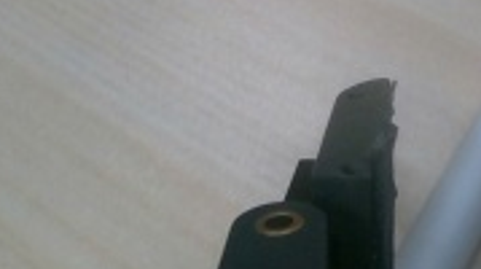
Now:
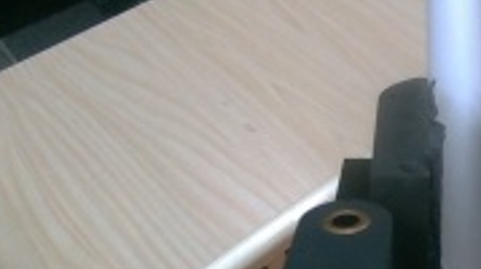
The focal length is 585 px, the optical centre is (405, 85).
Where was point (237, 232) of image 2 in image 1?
out of view
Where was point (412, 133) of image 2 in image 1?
on the gripper
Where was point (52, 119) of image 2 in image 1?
out of view
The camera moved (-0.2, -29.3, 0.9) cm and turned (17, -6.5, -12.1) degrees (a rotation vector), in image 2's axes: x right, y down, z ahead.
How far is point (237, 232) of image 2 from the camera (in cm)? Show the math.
Same point in image 1: out of view, so can't triangulate
Depth ≈ 34.9 cm
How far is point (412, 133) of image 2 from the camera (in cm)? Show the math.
Same point in image 1: it moves with the camera, so can't triangulate
Depth ≈ 8.6 cm
